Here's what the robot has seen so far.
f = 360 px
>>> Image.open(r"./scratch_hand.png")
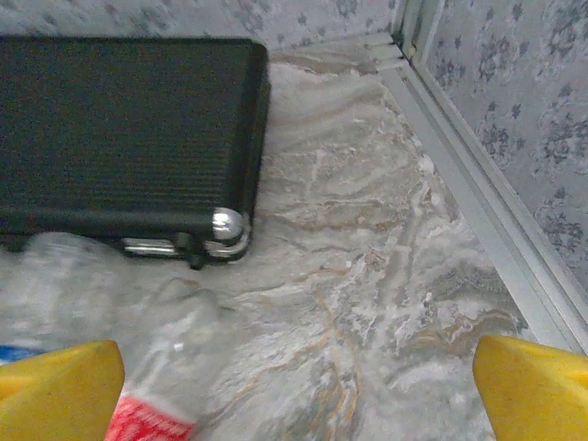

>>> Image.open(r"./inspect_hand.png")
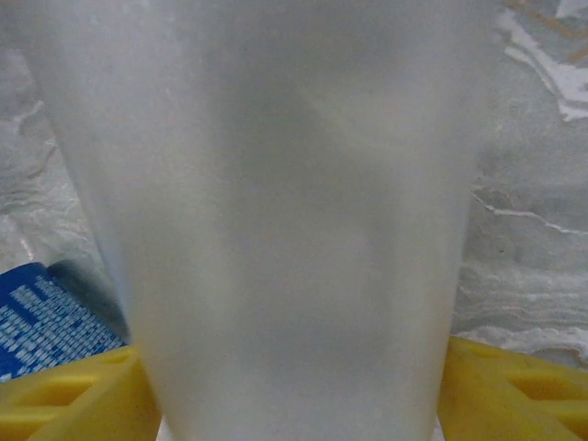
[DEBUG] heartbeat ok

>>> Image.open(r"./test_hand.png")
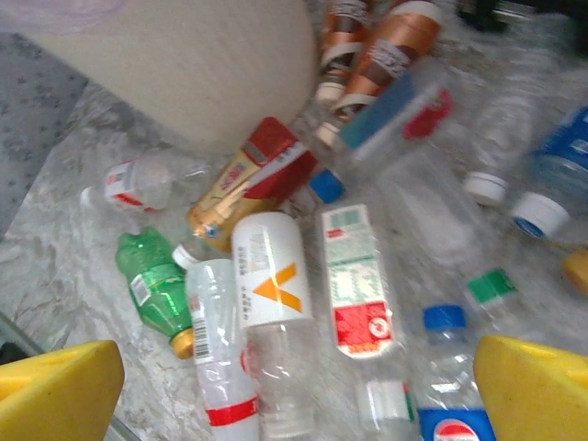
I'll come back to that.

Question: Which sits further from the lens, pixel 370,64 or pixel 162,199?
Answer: Pixel 162,199.

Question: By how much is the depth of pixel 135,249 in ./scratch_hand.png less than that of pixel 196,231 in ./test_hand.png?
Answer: 10.9 cm.

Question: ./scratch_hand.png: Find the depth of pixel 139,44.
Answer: 32.2 cm.

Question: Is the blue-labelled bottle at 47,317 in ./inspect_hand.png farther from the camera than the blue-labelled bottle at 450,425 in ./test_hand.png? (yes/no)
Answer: No.

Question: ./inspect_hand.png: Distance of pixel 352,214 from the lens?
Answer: 8.2 cm.

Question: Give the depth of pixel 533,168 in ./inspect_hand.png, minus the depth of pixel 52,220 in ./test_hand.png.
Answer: -49.0 cm.

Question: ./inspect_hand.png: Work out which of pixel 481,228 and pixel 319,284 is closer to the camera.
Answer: Pixel 319,284.

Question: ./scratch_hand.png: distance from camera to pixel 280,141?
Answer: 34.8 cm.

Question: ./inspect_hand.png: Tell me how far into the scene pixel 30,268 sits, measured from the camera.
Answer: 11.2 cm.

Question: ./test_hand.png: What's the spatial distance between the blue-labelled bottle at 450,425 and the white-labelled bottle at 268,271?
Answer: 16.9 cm.

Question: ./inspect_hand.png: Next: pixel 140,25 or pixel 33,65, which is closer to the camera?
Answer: Pixel 140,25.

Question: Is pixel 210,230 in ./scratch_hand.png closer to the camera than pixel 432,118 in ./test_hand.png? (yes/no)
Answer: Yes.

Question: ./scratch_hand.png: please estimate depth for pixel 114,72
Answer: 30.3 cm.

